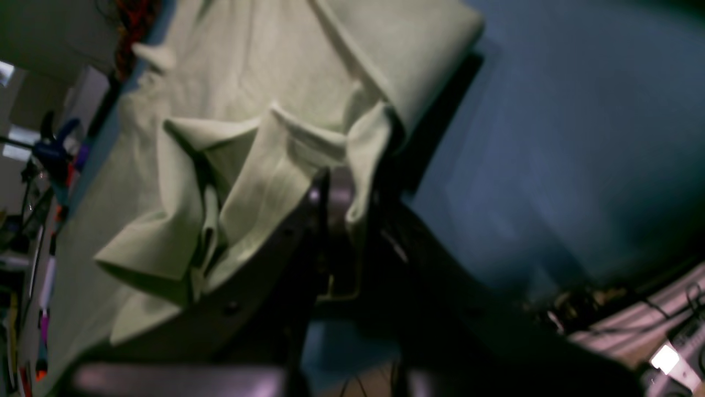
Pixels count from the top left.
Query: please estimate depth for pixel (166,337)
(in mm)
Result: about 51 mm
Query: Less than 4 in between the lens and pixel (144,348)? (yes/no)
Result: yes
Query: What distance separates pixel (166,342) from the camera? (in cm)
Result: about 5 cm
